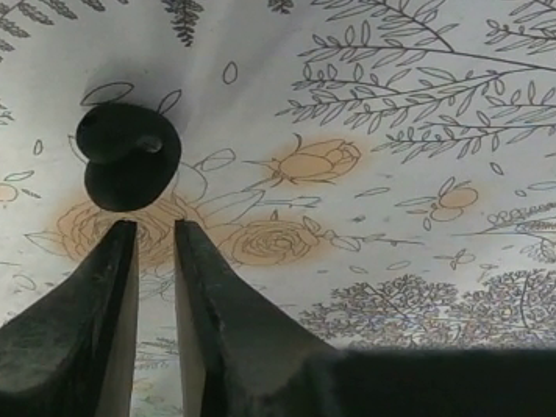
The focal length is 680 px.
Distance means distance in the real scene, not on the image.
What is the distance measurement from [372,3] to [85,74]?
57mm

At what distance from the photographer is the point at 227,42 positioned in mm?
130

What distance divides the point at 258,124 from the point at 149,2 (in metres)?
0.04

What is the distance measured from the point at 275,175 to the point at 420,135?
0.04m

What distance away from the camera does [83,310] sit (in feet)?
0.30

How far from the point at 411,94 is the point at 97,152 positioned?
0.07m

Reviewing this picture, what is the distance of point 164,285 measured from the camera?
214 mm

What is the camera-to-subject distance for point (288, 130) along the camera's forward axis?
0.16 m

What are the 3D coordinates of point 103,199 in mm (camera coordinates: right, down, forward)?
(-39, -2, 147)

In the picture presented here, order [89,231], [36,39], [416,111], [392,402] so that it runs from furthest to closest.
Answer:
[89,231], [416,111], [36,39], [392,402]

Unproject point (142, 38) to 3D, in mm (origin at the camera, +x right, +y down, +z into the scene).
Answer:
(-26, -33, 126)

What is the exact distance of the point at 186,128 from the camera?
15.0 centimetres

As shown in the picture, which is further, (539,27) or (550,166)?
(550,166)

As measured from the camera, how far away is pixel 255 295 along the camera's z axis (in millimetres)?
101

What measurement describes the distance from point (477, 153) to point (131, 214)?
8.8 cm

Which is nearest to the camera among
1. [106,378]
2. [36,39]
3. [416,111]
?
[106,378]

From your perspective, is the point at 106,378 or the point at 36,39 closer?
the point at 106,378

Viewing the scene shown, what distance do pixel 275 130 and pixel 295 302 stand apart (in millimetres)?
93

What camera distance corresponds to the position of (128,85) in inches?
5.35

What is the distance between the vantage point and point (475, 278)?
0.23m

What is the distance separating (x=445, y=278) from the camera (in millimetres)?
232

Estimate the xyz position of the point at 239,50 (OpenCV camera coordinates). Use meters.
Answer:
(-0.008, -0.031, 0.133)

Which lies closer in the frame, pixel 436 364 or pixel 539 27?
pixel 436 364
